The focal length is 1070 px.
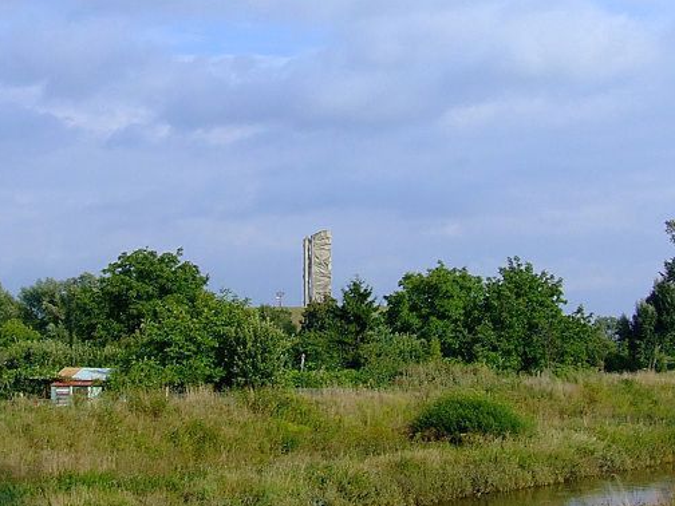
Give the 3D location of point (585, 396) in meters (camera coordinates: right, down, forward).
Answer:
(8.99, 5.23, 38.93)

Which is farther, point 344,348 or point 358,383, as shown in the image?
point 344,348

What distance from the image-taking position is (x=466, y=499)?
77.7 feet

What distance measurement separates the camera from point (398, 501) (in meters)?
22.4

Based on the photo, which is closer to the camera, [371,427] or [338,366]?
[371,427]

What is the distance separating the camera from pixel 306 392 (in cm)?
3025

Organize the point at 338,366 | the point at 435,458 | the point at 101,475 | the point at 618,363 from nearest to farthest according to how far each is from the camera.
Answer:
1. the point at 101,475
2. the point at 435,458
3. the point at 338,366
4. the point at 618,363

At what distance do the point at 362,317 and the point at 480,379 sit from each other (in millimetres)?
7730

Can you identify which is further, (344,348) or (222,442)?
(344,348)

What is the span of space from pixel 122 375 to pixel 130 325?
17.0 metres

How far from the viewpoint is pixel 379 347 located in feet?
141

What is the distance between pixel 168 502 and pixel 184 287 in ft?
96.2

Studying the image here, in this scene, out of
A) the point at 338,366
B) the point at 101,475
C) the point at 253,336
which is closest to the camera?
the point at 101,475

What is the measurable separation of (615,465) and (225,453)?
35.5ft

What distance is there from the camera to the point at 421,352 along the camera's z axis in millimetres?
43887

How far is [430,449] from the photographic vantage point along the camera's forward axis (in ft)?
88.4

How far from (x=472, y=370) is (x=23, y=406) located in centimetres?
1963

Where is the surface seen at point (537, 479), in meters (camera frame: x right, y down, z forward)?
(4.85, 5.51, 25.99)

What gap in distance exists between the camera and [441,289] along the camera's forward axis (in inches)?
1963

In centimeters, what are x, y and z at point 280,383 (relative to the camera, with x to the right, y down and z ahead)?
(-166, 381, 3103)

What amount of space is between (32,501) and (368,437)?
38.2 ft

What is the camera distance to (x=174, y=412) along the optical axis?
2633cm

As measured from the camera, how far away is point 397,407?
1222 inches
